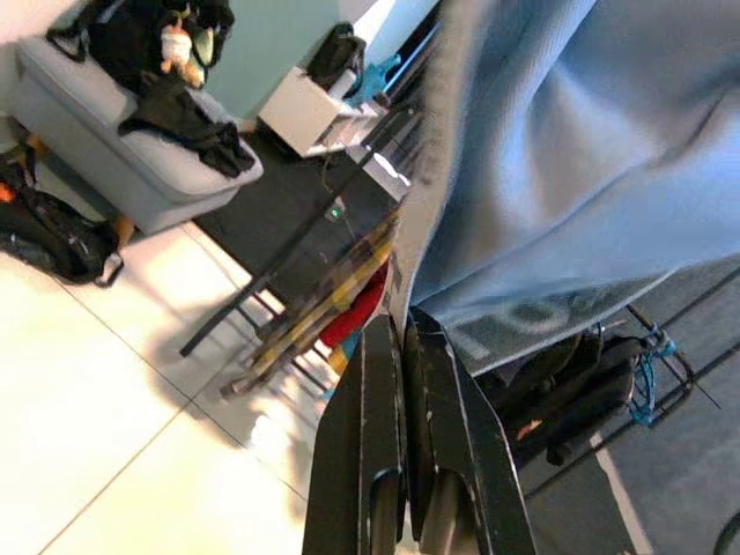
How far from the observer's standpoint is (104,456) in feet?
2.83

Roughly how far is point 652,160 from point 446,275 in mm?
50

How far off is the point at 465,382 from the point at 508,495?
20mm

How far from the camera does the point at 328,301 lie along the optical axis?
1056 mm

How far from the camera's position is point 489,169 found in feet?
0.32

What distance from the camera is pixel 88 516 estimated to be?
2.610ft

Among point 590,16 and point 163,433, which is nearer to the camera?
point 590,16

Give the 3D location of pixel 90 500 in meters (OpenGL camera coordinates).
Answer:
(-0.494, -0.388, -0.809)

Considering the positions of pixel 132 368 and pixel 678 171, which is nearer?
pixel 678 171

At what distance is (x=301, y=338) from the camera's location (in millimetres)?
1058

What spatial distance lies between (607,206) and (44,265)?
1.19 m

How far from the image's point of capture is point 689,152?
94 mm

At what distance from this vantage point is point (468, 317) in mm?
120

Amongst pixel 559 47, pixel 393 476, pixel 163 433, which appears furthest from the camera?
pixel 163 433

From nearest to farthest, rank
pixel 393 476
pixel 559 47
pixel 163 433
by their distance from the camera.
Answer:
pixel 393 476 → pixel 559 47 → pixel 163 433

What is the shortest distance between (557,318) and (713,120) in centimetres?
5.4

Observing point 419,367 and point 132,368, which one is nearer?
point 419,367

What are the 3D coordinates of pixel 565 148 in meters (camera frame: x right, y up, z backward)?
(0.041, 0.027, -0.098)

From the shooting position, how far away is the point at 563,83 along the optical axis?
0.10 meters

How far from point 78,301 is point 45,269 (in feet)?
0.32

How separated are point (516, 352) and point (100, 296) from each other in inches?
44.81

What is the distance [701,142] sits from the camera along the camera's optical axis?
94mm

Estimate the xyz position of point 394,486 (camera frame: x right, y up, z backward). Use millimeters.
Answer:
(3, -29, -65)
